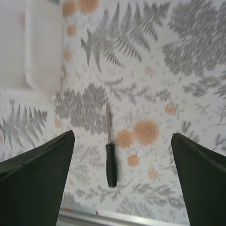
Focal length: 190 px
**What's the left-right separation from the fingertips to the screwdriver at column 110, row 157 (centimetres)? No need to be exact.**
Left 2cm.

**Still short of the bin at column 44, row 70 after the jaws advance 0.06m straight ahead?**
Yes.

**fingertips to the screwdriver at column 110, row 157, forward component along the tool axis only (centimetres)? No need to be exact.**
Approx. 6cm.

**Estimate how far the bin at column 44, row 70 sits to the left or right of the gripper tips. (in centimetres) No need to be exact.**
Left 13cm.

